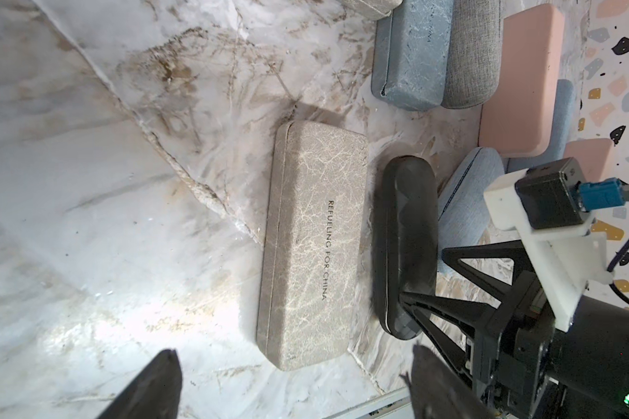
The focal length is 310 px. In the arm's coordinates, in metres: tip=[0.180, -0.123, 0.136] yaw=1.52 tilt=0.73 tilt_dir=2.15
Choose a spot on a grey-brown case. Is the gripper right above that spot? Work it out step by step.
Grey-brown case: pixel (317, 179)
Where the gripper would land: (177, 261)
Error right in the image ≈ 0.084 m
Error up in the image ≈ 0.046 m
Image right, in the arm's axes = (cos(yaw), sin(yaw)) = (cos(1.52), sin(1.52)) = (0.051, 0.999)
Image up, in the arm's axes = (-sin(yaw), cos(yaw)) = (-0.999, 0.051)
Move = error right × image right + error up × image up = 0.084 × (0.051, 0.999) + 0.046 × (-0.999, 0.051) = (-0.042, 0.086) m
Goal = tip + move = (0.180, -0.123) + (-0.042, 0.086) = (0.138, -0.037) m
Length of the move = √((-0.042)² + 0.086²) = 0.096 m
Lined up (within 0.02 m)? 0.096 ≥ 0.02, so no
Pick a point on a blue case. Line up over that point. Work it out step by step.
Blue case: pixel (414, 31)
Where the gripper would land: (177, 261)
Error right in the image ≈ 0.186 m
Error up in the image ≈ 0.161 m
Image right, in the arm's axes = (cos(yaw), sin(yaw)) = (cos(1.52), sin(1.52)) = (0.051, 0.999)
Image up, in the arm's axes = (-sin(yaw), cos(yaw)) = (-0.999, 0.051)
Move = error right × image right + error up × image up = 0.186 × (0.051, 0.999) + 0.161 × (-0.999, 0.051) = (-0.151, 0.194) m
Goal = tip + move = (0.180, -0.123) + (-0.151, 0.194) = (0.029, 0.071) m
Length of the move = √((-0.151)² + 0.194²) = 0.246 m
Lined up already (within 0.02 m)? 0.246 ≥ 0.02, so no
